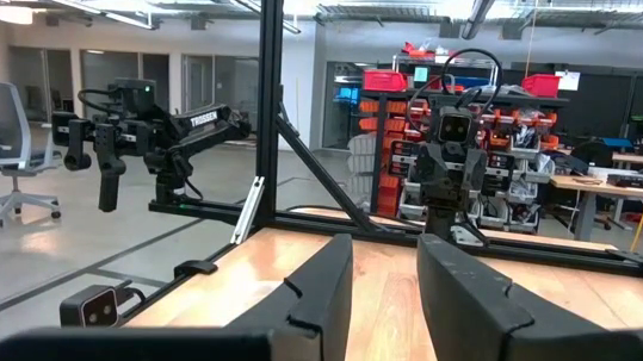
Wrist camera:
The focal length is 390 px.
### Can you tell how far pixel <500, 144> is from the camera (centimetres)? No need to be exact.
207 cm.

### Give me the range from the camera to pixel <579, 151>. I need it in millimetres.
3377 mm.

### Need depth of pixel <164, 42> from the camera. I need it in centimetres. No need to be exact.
524 cm.

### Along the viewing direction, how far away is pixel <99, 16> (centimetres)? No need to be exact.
520 cm.

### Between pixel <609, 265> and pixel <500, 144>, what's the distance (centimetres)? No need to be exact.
154 cm.

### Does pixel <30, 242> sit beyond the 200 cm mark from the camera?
Yes.

